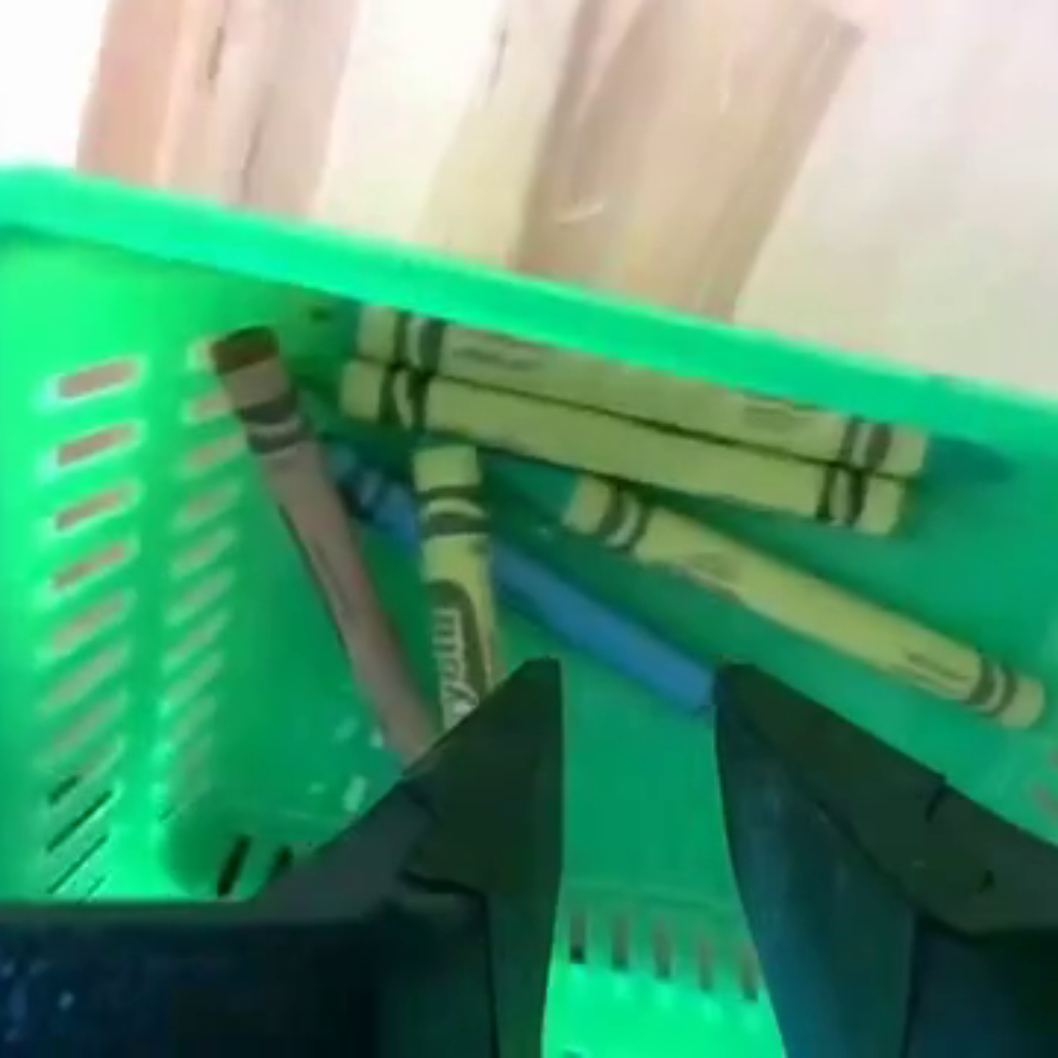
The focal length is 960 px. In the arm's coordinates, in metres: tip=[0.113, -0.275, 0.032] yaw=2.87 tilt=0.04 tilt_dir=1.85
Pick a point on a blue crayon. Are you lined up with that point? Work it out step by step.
Blue crayon: pixel (636, 650)
Spot straight below the gripper: (620, 584)
Gap right in the picture: about 0.001 m
Gap up in the picture: about -0.009 m
Picture right, in the arm's axes = (cos(yaw), sin(yaw)) = (cos(2.87), sin(2.87)) = (-0.963, 0.268)
Picture up, in the arm's axes = (-sin(yaw), cos(yaw)) = (-0.268, -0.963)
Move = gap right * picture right + gap up * picture up = 0.001 * (-0.963, 0.268) + (-0.009) * (-0.268, -0.963) = (0.001, 0.009) m
Goal = tip + move = (0.113, -0.275) + (0.001, 0.009) = (0.114, -0.266) m
Length of the move = sqrt(0.001^2 + 0.009^2) = 0.009 m
Lined up (within 0.02 m)? 0.009 < 0.02, so yes
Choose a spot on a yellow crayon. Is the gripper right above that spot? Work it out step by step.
Yellow crayon: pixel (712, 415)
Spot straight below the gripper: (620, 584)
Gap right in the picture: about 0.011 m
Gap up in the picture: about 0.026 m
Picture right, in the arm's axes = (cos(yaw), sin(yaw)) = (cos(2.87), sin(2.87)) = (-0.963, 0.268)
Picture up, in the arm's axes = (-sin(yaw), cos(yaw)) = (-0.268, -0.963)
Move = gap right * picture right + gap up * picture up = 0.011 * (-0.963, 0.268) + 0.026 * (-0.268, -0.963) = (-0.018, -0.022) m
Goal = tip + move = (0.113, -0.275) + (-0.018, -0.022) = (0.095, -0.297) m
Length of the move = sqrt((-0.018)^2 + (-0.022)^2) = 0.028 m
Lined up (within 0.02 m)? 0.028 >= 0.02, so no
